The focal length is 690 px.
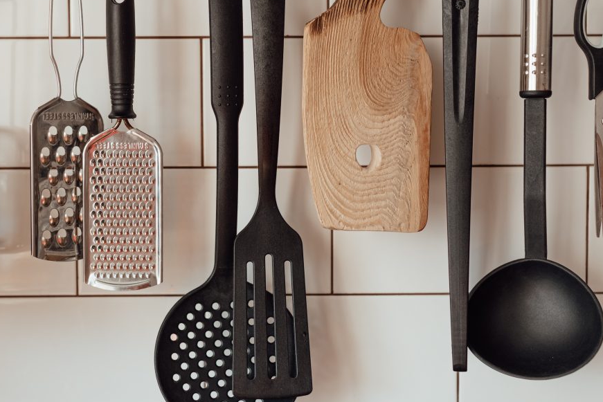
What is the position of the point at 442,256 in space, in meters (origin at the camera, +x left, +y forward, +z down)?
(-0.16, 0.80, 0.06)

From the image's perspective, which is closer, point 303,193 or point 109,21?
point 109,21

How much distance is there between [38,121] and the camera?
0.70m

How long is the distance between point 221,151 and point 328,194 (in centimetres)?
12

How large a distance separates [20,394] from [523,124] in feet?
2.12

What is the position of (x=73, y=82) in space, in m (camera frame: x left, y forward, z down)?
(0.25, 0.75, -0.13)

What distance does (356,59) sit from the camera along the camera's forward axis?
2.34ft

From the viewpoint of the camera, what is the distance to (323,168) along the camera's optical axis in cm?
72

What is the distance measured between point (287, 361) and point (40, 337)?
0.29 meters

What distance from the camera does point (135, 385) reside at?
795 mm

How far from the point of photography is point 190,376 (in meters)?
0.76

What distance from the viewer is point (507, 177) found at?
0.80 m

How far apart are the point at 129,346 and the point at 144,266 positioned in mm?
142

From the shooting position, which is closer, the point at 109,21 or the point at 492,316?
the point at 109,21

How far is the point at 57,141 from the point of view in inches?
27.6

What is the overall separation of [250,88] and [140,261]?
23 cm

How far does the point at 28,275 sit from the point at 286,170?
1.05 feet

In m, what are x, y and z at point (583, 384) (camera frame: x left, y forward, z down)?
(-0.33, 0.83, 0.21)

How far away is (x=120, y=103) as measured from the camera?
67cm

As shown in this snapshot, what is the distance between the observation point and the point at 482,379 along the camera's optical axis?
2.70 ft

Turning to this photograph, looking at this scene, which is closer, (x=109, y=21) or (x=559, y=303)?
(x=109, y=21)
